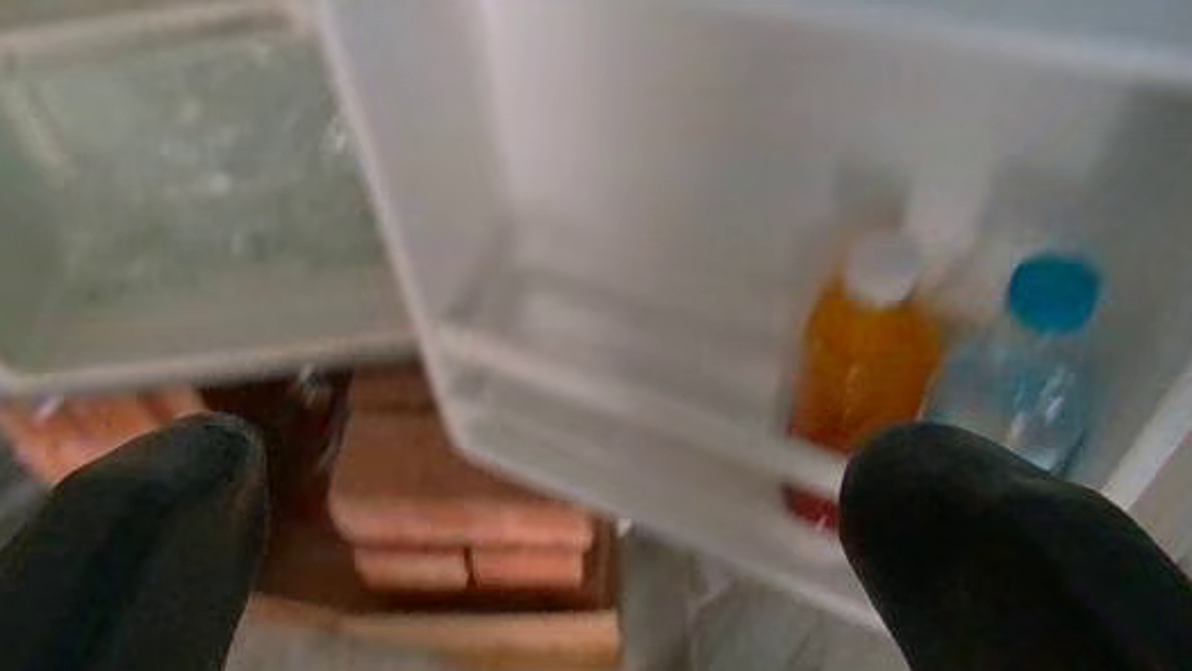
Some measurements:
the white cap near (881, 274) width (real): 1.1 inches
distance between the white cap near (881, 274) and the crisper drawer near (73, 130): 24.6 inches
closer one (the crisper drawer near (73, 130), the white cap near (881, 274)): the white cap
